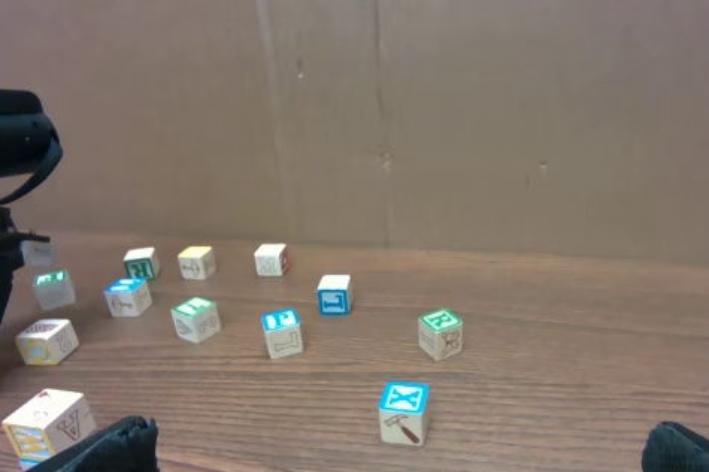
Query: Were the photo reflected across its vertical midline, where would the cream cube seen at (51, 423) end up, left or right?
a) right
b) left
Result: a) right
Query: Seen from the camera, is the motion left or right when the hand shifts sideways from where the cream cube seen at (51, 423) is to where the blue X-faced cube seen at (336, 283) is?
a) left
b) right
Result: b) right
Query: Of the blue X-faced cube seen at (336, 283) and the cream cube seen at (51, 423), is the cream cube seen at (51, 423) the one that isn't nearer the camera?
a) yes
b) no
Result: b) no
